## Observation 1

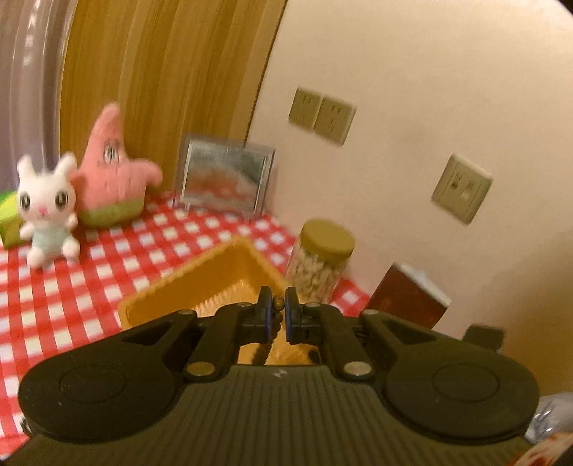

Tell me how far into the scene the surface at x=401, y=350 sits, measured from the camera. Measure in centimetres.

6.3 centimetres

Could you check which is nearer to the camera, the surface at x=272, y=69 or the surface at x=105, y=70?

The surface at x=105, y=70

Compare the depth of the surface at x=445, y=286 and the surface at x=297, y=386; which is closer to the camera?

The surface at x=297, y=386

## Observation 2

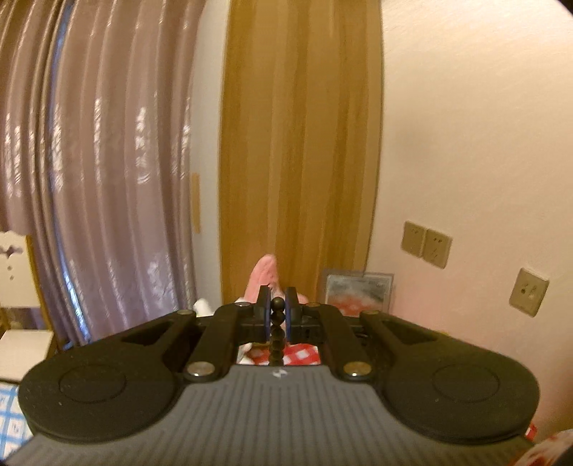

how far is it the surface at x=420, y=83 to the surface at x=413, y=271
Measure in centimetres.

53.6 centimetres

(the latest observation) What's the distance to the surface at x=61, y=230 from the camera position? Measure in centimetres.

109.3 centimetres

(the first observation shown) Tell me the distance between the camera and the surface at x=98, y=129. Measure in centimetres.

39.7 centimetres

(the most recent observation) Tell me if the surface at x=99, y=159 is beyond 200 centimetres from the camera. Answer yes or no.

No

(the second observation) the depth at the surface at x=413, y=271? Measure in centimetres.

69.8 centimetres

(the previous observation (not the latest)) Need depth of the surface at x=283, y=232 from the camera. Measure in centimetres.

64.5 centimetres

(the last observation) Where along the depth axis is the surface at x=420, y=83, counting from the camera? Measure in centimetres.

58.2 centimetres

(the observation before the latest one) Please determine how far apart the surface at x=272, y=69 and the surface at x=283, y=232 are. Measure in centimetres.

42.3 centimetres

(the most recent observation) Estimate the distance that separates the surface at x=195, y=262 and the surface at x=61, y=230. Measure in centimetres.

80.9 centimetres

